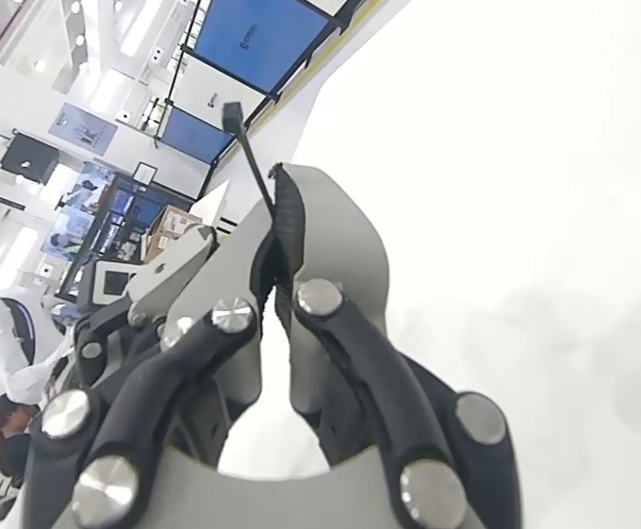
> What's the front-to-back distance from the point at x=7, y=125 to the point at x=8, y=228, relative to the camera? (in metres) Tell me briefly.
Approximately 1.240 meters.
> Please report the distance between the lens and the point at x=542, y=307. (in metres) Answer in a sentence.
It's 0.213 meters away.
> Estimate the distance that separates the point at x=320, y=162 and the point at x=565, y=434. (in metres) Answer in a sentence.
That's roughly 0.411 meters.
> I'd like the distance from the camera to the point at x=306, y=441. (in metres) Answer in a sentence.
I'd say 0.342 meters.
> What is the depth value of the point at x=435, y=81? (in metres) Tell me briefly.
Around 0.365 meters.
